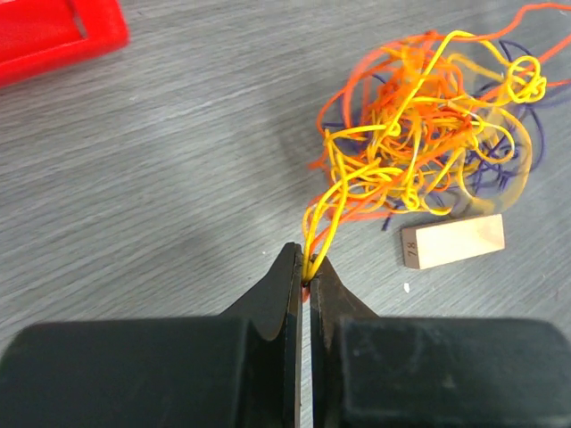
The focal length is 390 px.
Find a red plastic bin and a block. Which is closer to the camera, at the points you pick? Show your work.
Red plastic bin: pixel (6, 39), depth ≈ 12.6 cm
Block: pixel (444, 242), depth ≈ 23.7 cm
Comparison: 12.6 < 23.7
Closer: red plastic bin
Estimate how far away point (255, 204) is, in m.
0.201
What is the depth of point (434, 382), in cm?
3.1
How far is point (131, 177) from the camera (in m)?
0.175
